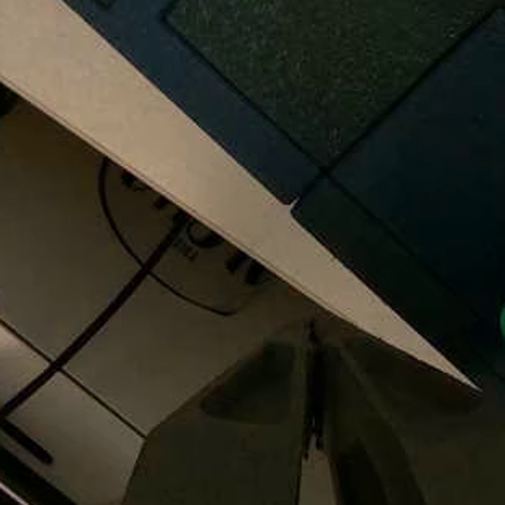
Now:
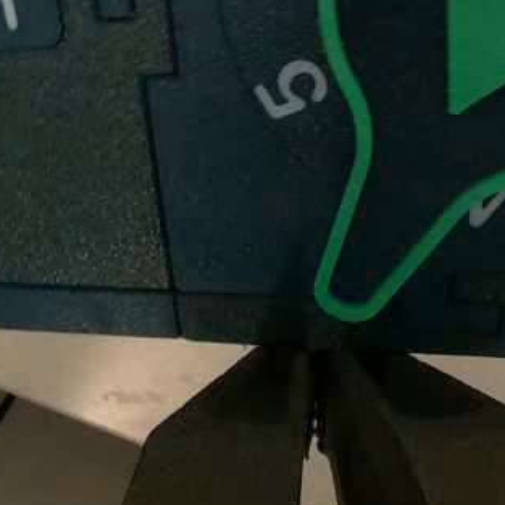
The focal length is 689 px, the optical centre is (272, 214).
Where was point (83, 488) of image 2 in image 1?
[184, 384]
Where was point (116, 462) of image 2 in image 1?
[217, 367]
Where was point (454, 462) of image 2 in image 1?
on the gripper
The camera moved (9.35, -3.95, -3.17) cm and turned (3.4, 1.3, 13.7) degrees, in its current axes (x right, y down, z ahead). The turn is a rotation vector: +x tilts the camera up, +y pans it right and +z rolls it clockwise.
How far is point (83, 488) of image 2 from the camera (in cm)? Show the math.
Match in image 1: (184, 384)
Lens distortion: small
With the camera's turn undone = (184, 384) rotated by (-3.4, -1.3, -13.7) degrees = (215, 447)
Parallax in x = 215 - 83 = 132 px
Pixels from centre = 215 - 272 = -57 px
Depth = (focal length * move right - pixels from centre * move ahead) / parallax = (689 * 9.35 - (-57) * (-3.17)) / 132 = (6442.15 - 180.69) / 132 = 6261.46 / 132 = 47.4 cm
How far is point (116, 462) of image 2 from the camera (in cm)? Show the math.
Match in image 1: (217, 367)
Lens distortion: small
With the camera's turn undone = (217, 367) rotated by (-3.4, -1.3, -13.7) degrees = (244, 421)
Parallax in x = 244 - 116 = 128 px
Pixels from centre = 244 - 272 = -28 px
Depth = (focal length * move right - pixels from centre * move ahead) / parallax = (689 * 9.35 - (-28) * (-3.17)) / 128 = (6442.15 - 88.76) / 128 = 6353.39 / 128 = 49.6 cm
